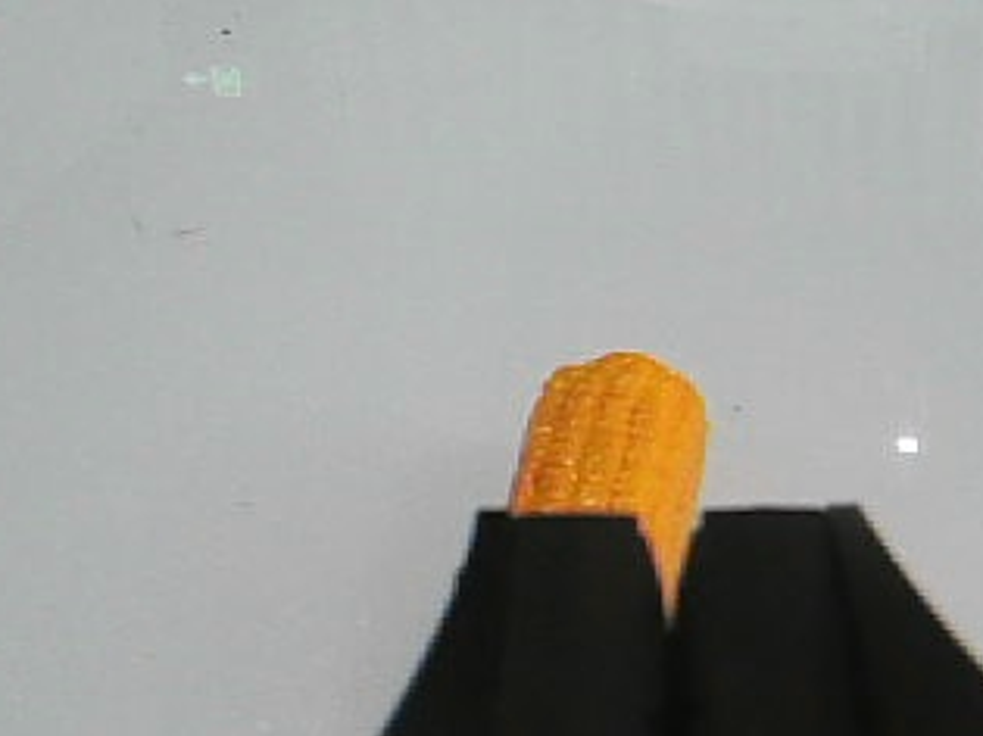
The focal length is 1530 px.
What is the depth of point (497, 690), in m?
0.096
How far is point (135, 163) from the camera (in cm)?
62.6
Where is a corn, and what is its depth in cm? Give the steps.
Position in the image: (613, 438)
Edges: (521, 447), (699, 494)
Size in pixels = √((699 − 521)² + (494 − 447)²) = 184 px
True size ≈ 4.4 cm
Depth = focal length × true size ÷ size in pixels = 1530 × 4.4 ÷ 184 = 36.6 cm
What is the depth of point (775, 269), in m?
0.524
